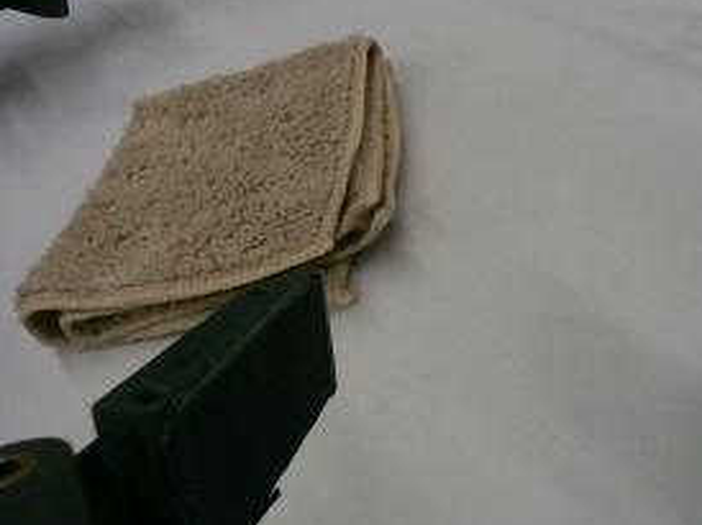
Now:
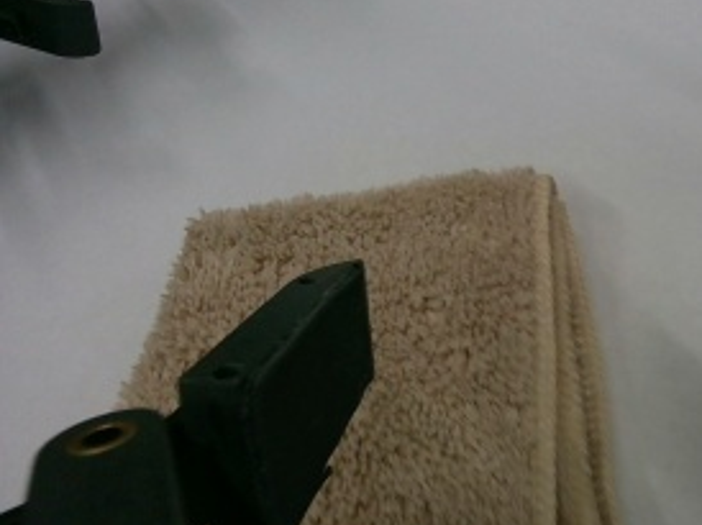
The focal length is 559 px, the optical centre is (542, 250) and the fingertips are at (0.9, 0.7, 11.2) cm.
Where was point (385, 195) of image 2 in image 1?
[267, 65]
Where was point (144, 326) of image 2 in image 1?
[95, 176]
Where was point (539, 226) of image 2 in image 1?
[360, 61]
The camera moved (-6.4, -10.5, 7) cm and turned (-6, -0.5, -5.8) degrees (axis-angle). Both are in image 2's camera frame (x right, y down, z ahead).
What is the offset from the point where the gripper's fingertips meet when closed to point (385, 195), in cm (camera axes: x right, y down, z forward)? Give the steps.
Same point in image 1: (267, 65)
Lens distortion: small
With the camera's turn undone = (267, 65) rotated by (6, 0.5, 5.8) degrees = (285, -30)
Parallax in y = -30 - 195 = -225 px
Pixels from centre = -30 - 250 = -280 px
Depth = (focal length × move down - pixels from centre × move ahead) / parallax = (559 × (-10.5) - (-280) × 7) / (-225) = (-5869.5 - (-1960)) / (-225) = -3909.5 / (-225) = 17.4 cm
Right of the camera = (x - centre x) × depth / focal length = (385 - 542) × 17.4 / 559 = -4.9 cm
Down from the camera = (y - centre y) × depth / focal length = (195 - 250) × 17.4 / 559 = -1.7 cm
From the fingertips = (right, down, depth) - fingertips = (-4.9, -1.7, 17.4) - (0.9, 0.7, 11.2) = (-5.8, -2.4, 6.2) cm
Between the fingers? no
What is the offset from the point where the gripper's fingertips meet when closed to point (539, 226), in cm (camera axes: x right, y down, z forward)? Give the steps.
Same point in image 1: (360, 61)
Lens distortion: small
With the camera's turn undone = (360, 61) rotated by (6, 0.5, 5.8) degrees = (381, -24)
Parallax in y = -24 - 226 = -250 px
Pixels from centre = -24 - 250 = -274 px
Depth = (focal length × move down - pixels from centre × move ahead) / parallax = (559 × (-10.5) - (-274) × 7) / (-250) = (-5869.5 - (-1918)) / (-250) = -3951.5 / (-250) = 15.8 cm
Right of the camera = (x - centre x) × depth / focal length = (539 - 542) × 15.8 / 559 = -0.1 cm
Down from the camera = (y - centre y) × depth / focal length = (226 - 250) × 15.8 / 559 = -0.7 cm
From the fingertips = (right, down, depth) - fingertips = (-0.1, -0.7, 15.8) - (0.9, 0.7, 11.2) = (-1.0, -1.4, 4.6) cm
Between the fingers? no
